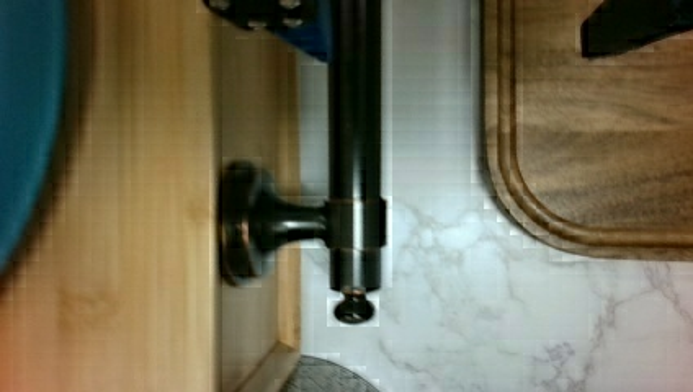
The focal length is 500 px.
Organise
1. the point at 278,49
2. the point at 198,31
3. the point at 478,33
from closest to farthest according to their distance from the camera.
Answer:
the point at 198,31
the point at 278,49
the point at 478,33

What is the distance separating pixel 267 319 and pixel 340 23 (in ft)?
0.47

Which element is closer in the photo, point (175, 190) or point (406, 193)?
point (175, 190)

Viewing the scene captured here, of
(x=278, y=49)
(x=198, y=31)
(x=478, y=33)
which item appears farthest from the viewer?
(x=478, y=33)

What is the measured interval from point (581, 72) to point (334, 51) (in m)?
0.14

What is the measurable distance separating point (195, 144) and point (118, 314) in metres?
0.06

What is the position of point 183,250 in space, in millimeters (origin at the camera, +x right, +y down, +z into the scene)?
(-53, 19, 158)

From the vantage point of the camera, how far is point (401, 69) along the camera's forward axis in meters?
0.28

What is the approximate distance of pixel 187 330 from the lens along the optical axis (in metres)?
0.16

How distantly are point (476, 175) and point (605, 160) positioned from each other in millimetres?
63

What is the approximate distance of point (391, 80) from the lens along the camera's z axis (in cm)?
27.8

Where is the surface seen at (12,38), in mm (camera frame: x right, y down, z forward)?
(-101, -45, 149)

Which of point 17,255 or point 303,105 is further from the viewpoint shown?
point 303,105

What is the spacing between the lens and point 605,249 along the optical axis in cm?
25.1

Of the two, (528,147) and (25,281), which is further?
(528,147)

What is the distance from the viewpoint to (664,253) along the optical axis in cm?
24.8

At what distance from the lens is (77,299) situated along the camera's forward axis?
0.532 feet

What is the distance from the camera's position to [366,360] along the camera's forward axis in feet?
0.92

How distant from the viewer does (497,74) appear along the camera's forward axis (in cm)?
25.6

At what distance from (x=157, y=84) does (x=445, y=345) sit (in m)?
0.20

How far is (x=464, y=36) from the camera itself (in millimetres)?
272

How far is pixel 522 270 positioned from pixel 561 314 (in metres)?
0.03

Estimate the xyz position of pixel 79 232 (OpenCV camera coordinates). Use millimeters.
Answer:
(-87, 13, 161)
